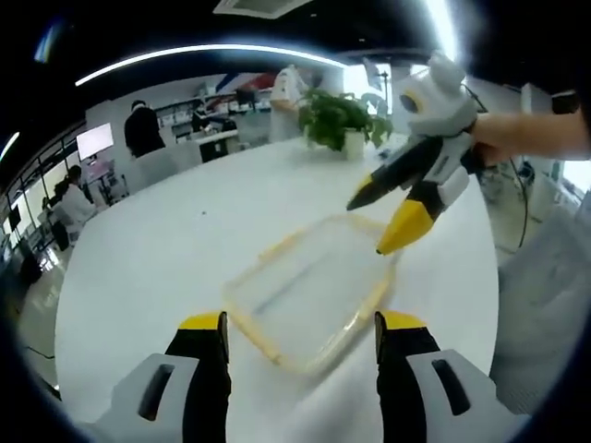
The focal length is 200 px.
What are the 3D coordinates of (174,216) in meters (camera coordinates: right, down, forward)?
(-0.323, -0.013, 0.426)

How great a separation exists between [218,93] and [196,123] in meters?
1.486

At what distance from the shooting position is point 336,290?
225 millimetres

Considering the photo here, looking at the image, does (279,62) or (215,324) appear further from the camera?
(279,62)

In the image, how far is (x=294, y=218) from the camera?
1.228 feet

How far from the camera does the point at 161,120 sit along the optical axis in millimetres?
3055

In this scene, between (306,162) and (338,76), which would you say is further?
(338,76)

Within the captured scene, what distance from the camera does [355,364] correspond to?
0.143 metres

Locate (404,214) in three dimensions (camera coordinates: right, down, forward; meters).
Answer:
(0.080, -0.005, 0.137)

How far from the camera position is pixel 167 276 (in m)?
0.251

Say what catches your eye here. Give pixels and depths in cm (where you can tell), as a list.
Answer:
- white table (185, 240): 33.2 cm
- potted plant (340, 120): 61.0 cm
- clear plastic food container (312, 291)

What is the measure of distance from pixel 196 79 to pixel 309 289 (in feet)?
17.457

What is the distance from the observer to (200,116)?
314.1 cm

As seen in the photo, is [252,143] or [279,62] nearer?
[252,143]

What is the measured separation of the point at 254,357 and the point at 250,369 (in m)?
0.014

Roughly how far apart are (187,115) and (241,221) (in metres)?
4.677

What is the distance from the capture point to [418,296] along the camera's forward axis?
19.6cm

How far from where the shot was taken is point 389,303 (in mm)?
198
